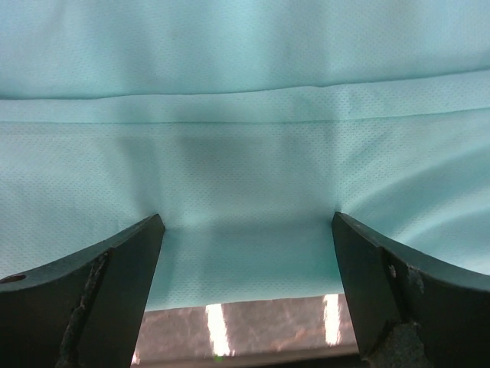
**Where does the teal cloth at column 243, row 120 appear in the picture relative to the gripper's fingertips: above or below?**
above

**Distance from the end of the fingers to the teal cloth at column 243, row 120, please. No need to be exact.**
5 cm

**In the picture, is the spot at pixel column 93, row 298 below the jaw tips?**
yes

